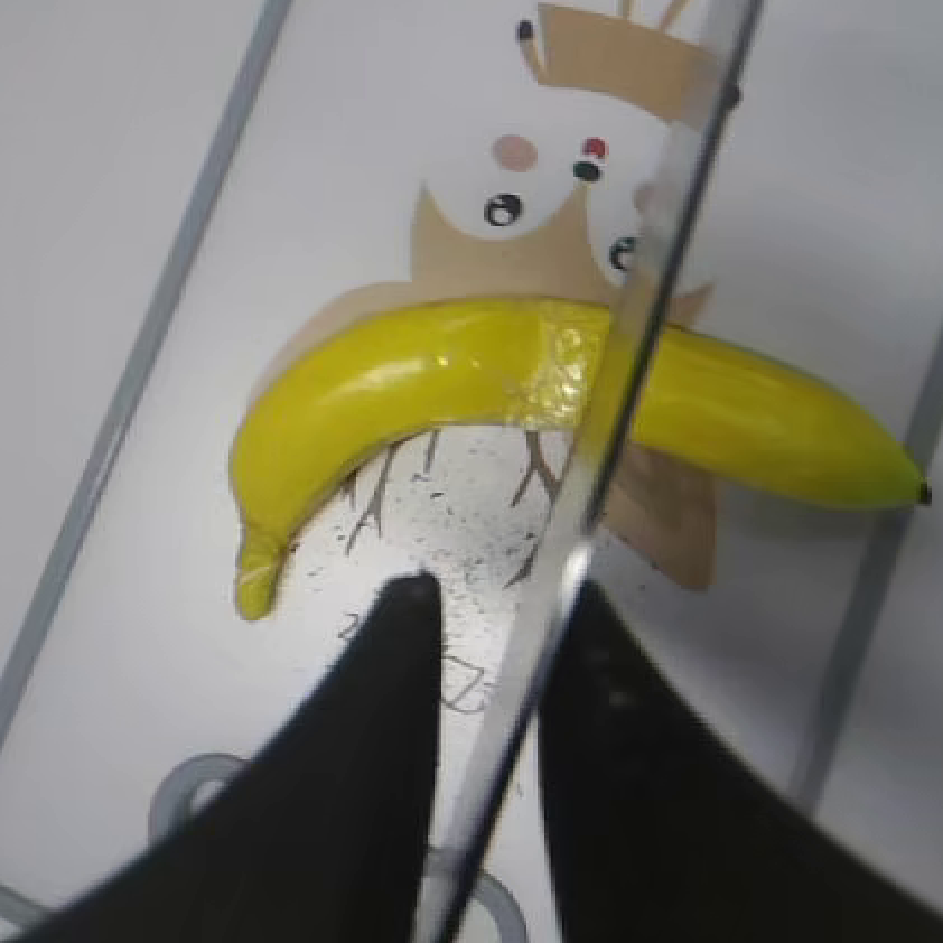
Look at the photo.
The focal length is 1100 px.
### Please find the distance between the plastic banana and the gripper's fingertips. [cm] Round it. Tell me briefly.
17 cm from the fingertips.

